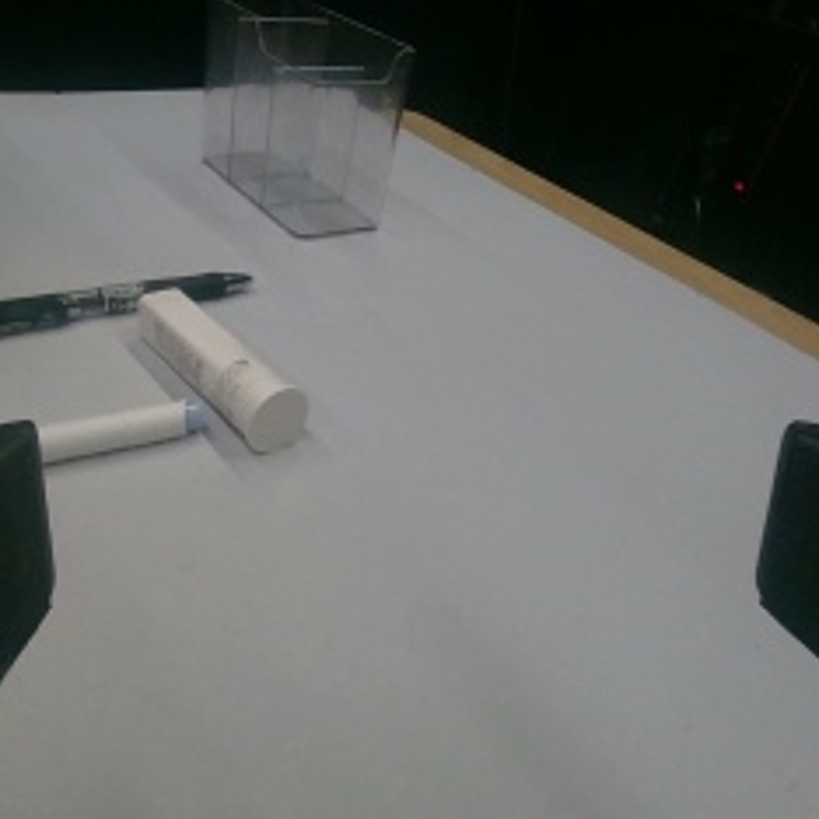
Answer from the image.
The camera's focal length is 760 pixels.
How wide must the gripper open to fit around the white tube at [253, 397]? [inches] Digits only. 0.9
